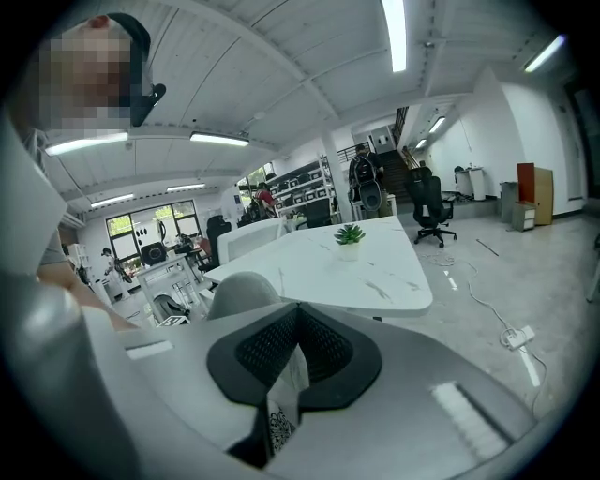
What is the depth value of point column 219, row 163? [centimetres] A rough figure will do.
Approximately 368 cm.
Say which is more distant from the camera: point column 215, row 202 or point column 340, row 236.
Point column 215, row 202.
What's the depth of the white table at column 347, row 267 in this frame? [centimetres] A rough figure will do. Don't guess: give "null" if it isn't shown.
Approximately 31 cm.
